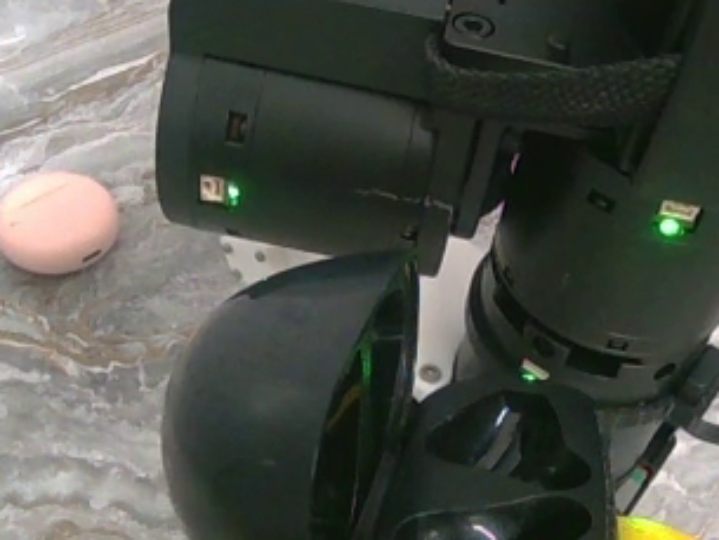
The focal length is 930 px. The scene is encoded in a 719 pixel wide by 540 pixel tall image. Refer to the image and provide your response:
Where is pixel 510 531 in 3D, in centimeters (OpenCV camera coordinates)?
(1.3, 2.2, 7.8)

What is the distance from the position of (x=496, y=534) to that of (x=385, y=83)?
0.110 m

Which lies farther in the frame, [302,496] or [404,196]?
[404,196]

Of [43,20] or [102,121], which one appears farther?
[43,20]

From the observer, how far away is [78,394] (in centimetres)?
36.6

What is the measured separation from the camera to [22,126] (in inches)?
18.32

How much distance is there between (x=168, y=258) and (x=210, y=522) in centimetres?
35.7

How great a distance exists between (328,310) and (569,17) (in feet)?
0.354

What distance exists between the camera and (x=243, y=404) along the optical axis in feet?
0.219

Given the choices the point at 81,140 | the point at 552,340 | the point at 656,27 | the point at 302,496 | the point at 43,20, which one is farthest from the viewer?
the point at 43,20

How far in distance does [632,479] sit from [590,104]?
0.440 feet

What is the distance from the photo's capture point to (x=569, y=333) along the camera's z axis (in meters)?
0.198

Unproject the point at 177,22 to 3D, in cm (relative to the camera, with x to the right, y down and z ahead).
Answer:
(-3.3, -4.5, 17.2)

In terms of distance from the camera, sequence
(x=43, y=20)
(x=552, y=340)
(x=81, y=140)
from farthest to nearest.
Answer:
(x=43, y=20) → (x=81, y=140) → (x=552, y=340)

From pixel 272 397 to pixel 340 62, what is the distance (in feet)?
0.373

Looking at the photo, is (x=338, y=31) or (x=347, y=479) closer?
(x=347, y=479)

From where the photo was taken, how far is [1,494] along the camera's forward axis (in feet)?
1.107

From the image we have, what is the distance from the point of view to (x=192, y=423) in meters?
0.069

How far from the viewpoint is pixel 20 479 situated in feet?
1.119

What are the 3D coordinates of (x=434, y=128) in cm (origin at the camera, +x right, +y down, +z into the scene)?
(1.4, -2.7, 17.3)

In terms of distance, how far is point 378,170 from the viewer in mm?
176

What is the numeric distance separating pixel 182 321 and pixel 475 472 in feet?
1.050

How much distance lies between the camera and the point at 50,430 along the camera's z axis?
0.355m
